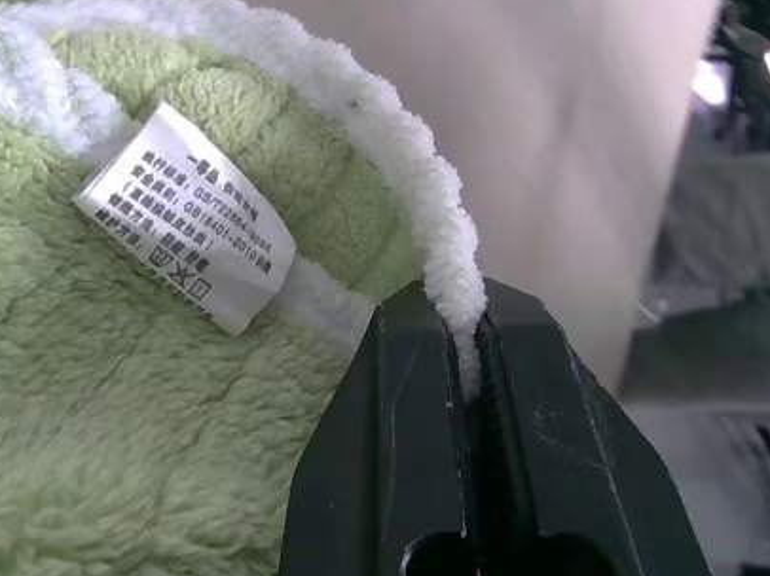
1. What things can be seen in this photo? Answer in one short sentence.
There is a fluffy green cloth with a white edge, a white printed label, a black gripper, and a blurry background with a pale surface.
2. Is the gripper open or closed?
The gripper is closed, pinching the edge of the cloth.
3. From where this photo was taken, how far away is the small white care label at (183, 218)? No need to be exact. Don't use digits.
Ten centimetres
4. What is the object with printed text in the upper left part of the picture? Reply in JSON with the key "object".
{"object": "white care label"}
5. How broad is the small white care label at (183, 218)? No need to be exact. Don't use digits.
Two centimetres
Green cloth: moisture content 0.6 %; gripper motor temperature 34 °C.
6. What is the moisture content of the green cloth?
0.6 %
